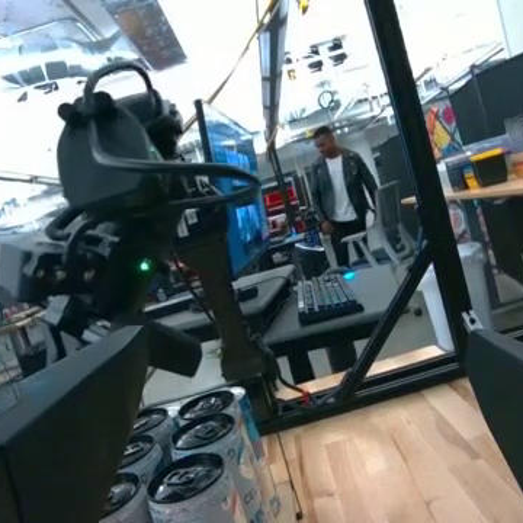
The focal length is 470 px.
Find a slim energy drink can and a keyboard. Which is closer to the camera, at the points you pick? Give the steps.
Slim energy drink can: at (192, 488), depth ≈ 30.4 cm
Keyboard: at (327, 302), depth ≈ 119.2 cm
Depths: 30.4 < 119.2
Closer: slim energy drink can
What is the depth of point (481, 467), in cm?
54.7
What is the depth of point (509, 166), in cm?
311.3
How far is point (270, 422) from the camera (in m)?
0.790
